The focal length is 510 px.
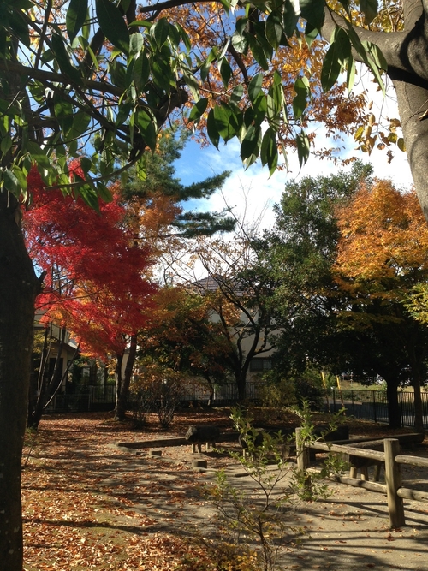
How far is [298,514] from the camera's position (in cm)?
692

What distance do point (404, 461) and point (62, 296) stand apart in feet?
32.3

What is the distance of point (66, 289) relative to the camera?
1380cm

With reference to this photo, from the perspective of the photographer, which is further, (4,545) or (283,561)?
(283,561)

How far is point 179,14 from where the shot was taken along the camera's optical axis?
8938mm

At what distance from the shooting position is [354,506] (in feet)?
24.3

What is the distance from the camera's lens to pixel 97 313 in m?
13.8

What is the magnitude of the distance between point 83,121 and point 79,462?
30.8 feet

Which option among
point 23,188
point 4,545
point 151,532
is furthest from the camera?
point 151,532

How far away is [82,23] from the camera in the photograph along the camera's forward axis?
7.24ft

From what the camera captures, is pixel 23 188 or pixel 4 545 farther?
pixel 4 545

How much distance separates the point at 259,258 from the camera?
2236 cm

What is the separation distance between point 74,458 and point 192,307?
12.2 metres

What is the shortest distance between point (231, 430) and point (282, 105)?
1542 centimetres

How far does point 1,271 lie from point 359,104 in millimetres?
6398

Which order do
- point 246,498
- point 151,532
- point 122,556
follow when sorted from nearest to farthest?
point 122,556
point 151,532
point 246,498

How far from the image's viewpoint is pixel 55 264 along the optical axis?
1231 centimetres

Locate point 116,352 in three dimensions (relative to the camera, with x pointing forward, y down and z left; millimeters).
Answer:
(18094, 2382, 3467)

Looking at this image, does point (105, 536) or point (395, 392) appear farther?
point (395, 392)

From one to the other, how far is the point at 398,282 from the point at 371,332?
10.2 feet

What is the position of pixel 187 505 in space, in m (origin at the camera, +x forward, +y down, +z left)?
(7.25, 3.14, 0.37)

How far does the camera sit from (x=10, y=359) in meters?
3.91

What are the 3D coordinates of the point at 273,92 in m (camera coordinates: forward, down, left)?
(2.52, -0.96, -0.30)
